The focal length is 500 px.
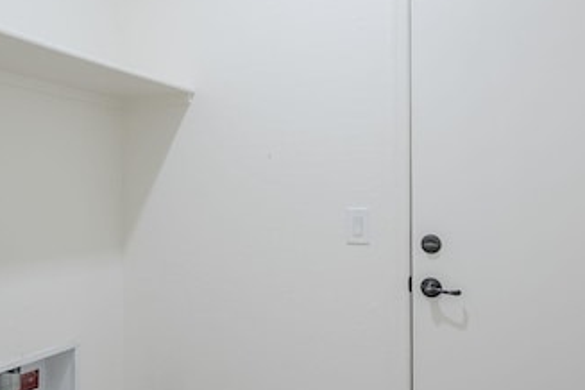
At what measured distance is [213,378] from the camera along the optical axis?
2.01 meters

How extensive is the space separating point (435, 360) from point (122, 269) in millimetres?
1345

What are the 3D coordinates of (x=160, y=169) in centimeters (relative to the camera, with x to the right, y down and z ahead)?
(-57, -11, 211)

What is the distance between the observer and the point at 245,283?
1.96 metres

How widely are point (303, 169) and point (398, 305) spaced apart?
0.58m

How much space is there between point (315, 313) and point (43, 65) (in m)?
1.27

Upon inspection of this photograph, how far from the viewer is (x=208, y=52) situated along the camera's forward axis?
2.04 metres

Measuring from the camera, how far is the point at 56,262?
1.86 metres

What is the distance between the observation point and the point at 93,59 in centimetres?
157

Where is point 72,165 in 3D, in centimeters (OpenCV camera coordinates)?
(-88, -11, 194)

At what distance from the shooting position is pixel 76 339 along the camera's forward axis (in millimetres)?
1928

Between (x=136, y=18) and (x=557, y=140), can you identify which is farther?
(x=136, y=18)

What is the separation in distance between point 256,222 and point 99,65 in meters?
0.79

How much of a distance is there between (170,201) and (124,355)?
0.73 meters

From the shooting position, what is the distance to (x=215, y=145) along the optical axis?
201 cm

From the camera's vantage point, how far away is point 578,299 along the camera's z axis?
1553mm

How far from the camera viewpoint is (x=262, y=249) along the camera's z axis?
1.93m

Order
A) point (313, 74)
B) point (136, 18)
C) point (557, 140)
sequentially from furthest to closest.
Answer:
1. point (136, 18)
2. point (313, 74)
3. point (557, 140)

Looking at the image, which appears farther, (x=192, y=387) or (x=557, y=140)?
(x=192, y=387)

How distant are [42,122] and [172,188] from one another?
563mm

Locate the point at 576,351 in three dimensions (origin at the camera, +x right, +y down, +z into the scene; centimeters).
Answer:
(83, 47, 155)

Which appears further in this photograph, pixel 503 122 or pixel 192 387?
pixel 192 387

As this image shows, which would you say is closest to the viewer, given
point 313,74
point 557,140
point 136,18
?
point 557,140
